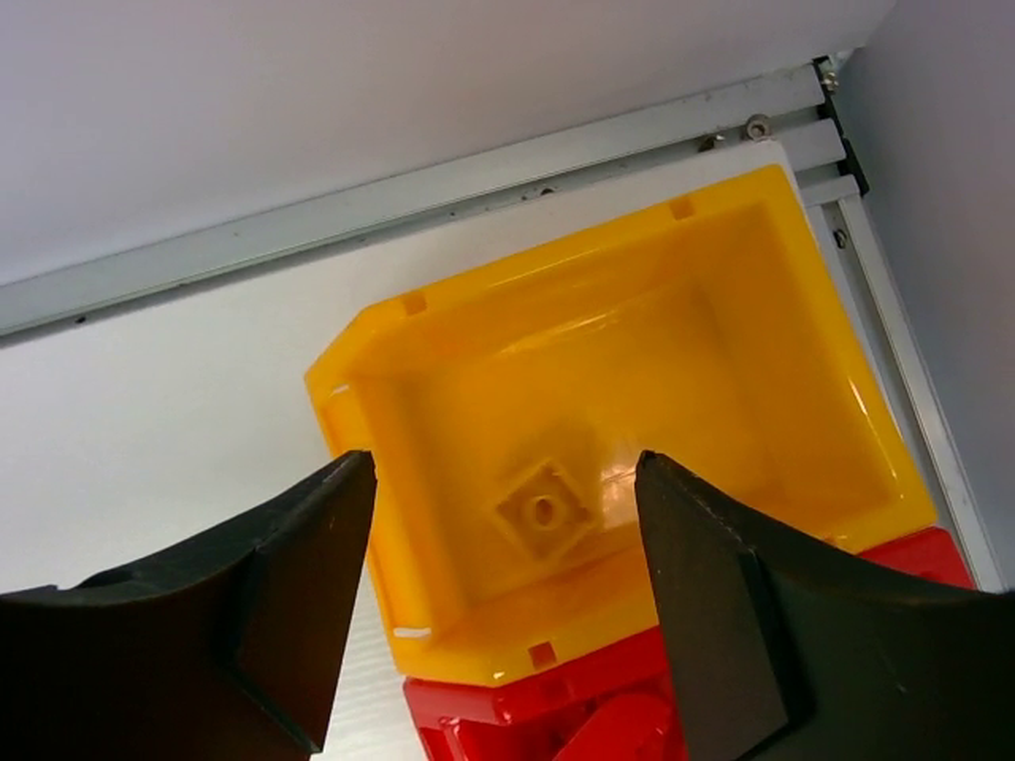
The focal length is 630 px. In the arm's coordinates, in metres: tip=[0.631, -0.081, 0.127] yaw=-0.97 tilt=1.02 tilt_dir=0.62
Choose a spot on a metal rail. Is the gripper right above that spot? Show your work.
Metal rail: pixel (476, 176)
Spot straight below the gripper: (513, 472)
Error right in the image ≈ -0.017 m
Error up in the image ≈ 0.139 m
Image right, in the arm's axes = (cos(yaw), sin(yaw)) = (cos(-0.97), sin(-0.97)) = (0.565, -0.825)
Image up, in the arm's axes = (-sin(yaw), cos(yaw)) = (0.825, 0.565)
Move = error right × image right + error up × image up = -0.017 × (0.565, -0.825) + 0.139 × (0.825, 0.565) = (0.105, 0.093) m
Goal = tip + move = (0.631, -0.081) + (0.105, 0.093) = (0.736, 0.012) m
Length of the move = √(0.105² + 0.093²) = 0.140 m
Lined up (within 0.02 m)? 0.140 ≥ 0.02, so no
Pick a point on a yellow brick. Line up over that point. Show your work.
Yellow brick: pixel (543, 511)
Spot straight below the gripper: (513, 472)
Error right in the image ≈ 0.012 m
Error up in the image ≈ -0.016 m
Image right, in the arm's axes = (cos(yaw), sin(yaw)) = (cos(-0.97), sin(-0.97)) = (0.565, -0.825)
Image up, in the arm's axes = (-sin(yaw), cos(yaw)) = (0.825, 0.565)
Move = error right × image right + error up × image up = 0.012 × (0.565, -0.825) + (-0.016) × (0.825, 0.565) = (-0.006, -0.019) m
Goal = tip + move = (0.631, -0.081) + (-0.006, -0.019) = (0.625, -0.100) m
Length of the move = √((-0.006)² + (-0.019)²) = 0.01992 m
Lined up before moving (within 0.02 m)? 0.01992 < 0.02, so yes
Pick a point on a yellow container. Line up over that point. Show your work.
Yellow container: pixel (383, 397)
Spot straight below the gripper: (513, 472)
Error right in the image ≈ -0.050 m
Error up in the image ≈ 0.028 m
Image right, in the arm's axes = (cos(yaw), sin(yaw)) = (cos(-0.97), sin(-0.97)) = (0.565, -0.825)
Image up, in the arm's axes = (-sin(yaw), cos(yaw)) = (0.825, 0.565)
Move = error right × image right + error up × image up = -0.050 × (0.565, -0.825) + 0.028 × (0.825, 0.565) = (-0.005, 0.057) m
Goal = tip + move = (0.631, -0.081) + (-0.005, 0.057) = (0.626, -0.024) m
Length of the move = √((-0.005)² + 0.057²) = 0.057 m
Lined up before moving (within 0.02 m)? 0.057 ≥ 0.02, so no
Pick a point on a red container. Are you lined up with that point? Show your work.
Red container: pixel (476, 714)
Spot straight below the gripper: (513, 472)
Error right in the image ≈ -0.010 m
Error up in the image ≈ -0.073 m
Image right, in the arm's axes = (cos(yaw), sin(yaw)) = (cos(-0.97), sin(-0.97)) = (0.565, -0.825)
Image up, in the arm's axes = (-sin(yaw), cos(yaw)) = (0.825, 0.565)
Move = error right × image right + error up × image up = -0.010 × (0.565, -0.825) + (-0.073) × (0.825, 0.565) = (-0.066, -0.033) m
Goal = tip + move = (0.631, -0.081) + (-0.066, -0.033) = (0.565, -0.114) m
Length of the move = √((-0.066)² + (-0.033)²) = 0.074 m
Lined up (within 0.02 m)? 0.074 ≥ 0.02, so no
